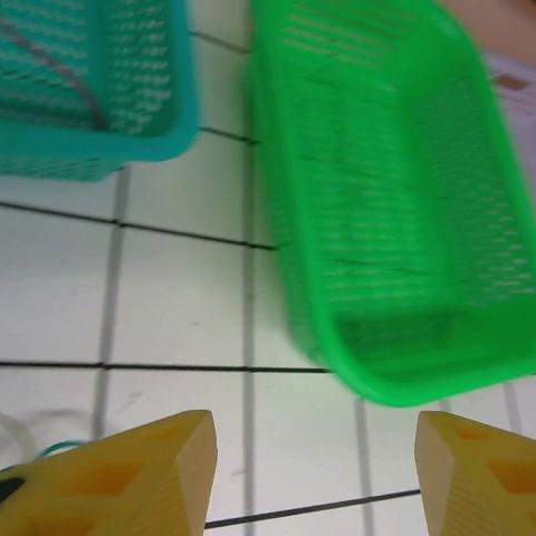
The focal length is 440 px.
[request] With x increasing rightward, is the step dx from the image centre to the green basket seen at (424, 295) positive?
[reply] Yes
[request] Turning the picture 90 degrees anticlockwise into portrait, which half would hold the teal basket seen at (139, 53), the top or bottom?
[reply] Bottom
